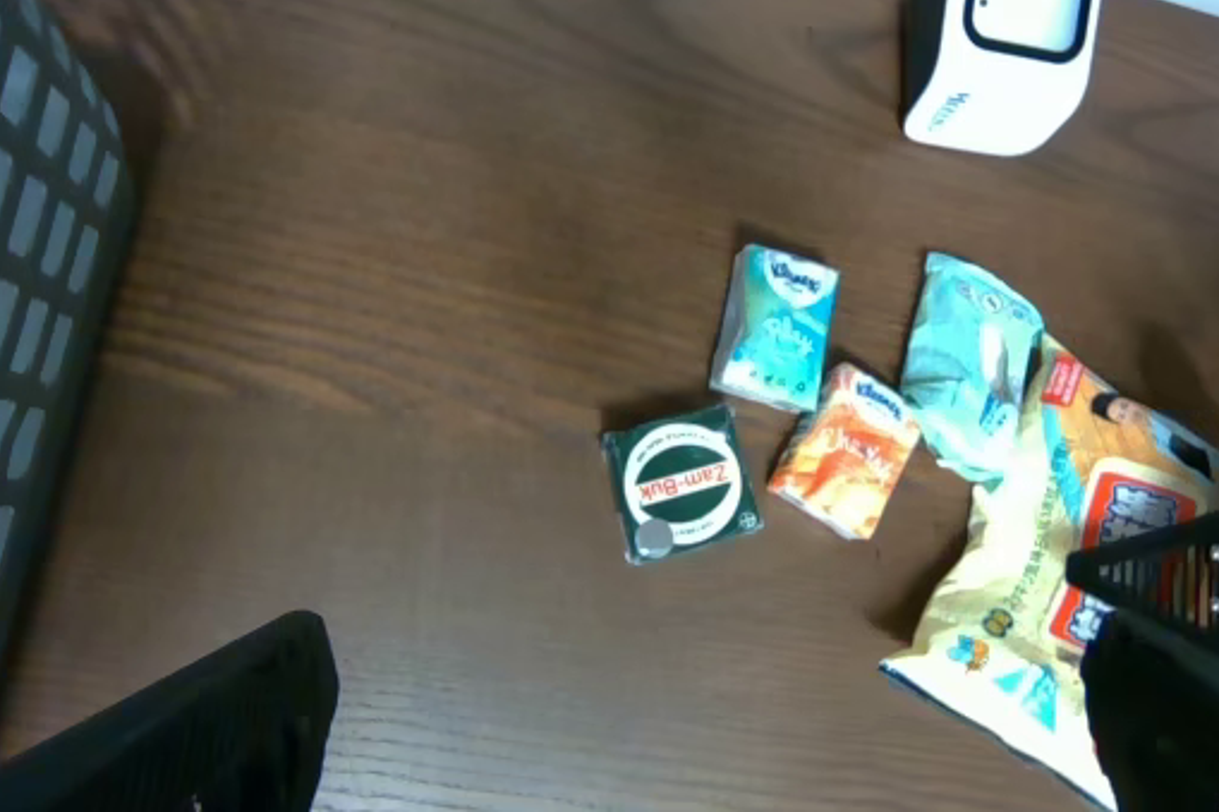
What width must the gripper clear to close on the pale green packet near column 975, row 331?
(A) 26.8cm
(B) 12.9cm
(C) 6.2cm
C
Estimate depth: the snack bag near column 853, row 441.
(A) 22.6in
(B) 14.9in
B
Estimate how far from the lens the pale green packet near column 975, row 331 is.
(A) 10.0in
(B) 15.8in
B
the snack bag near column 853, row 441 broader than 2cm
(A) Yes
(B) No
A
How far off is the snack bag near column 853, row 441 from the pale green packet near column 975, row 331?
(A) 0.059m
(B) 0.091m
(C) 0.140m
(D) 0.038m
B
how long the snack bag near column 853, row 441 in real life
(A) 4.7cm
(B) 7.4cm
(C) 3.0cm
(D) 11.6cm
B
